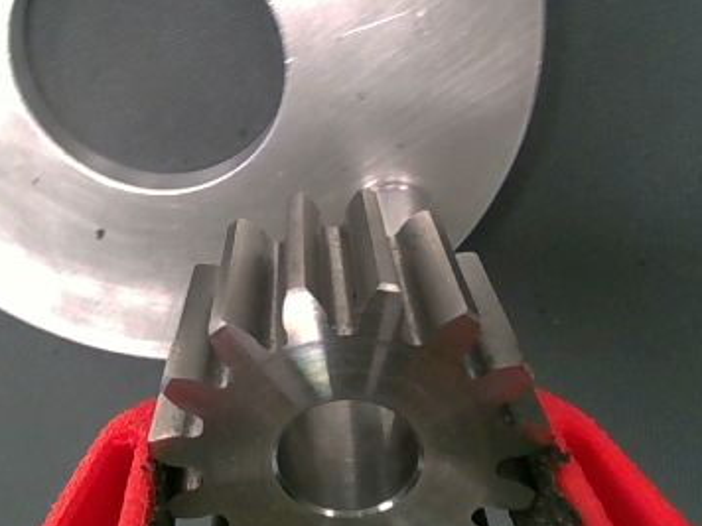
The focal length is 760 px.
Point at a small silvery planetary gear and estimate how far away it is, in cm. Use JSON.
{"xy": [365, 306], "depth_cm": 7.4}
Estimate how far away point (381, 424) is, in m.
0.088
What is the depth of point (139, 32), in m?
0.136
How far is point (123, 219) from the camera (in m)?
0.151
